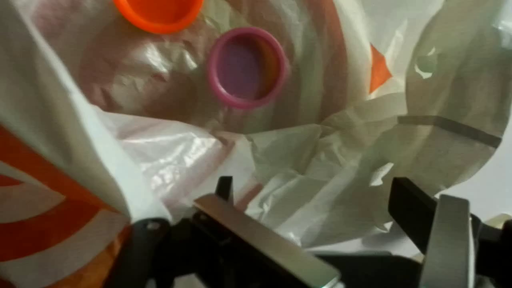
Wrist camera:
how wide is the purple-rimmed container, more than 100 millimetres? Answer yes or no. no
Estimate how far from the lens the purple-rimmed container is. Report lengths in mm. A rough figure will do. 193 millimetres
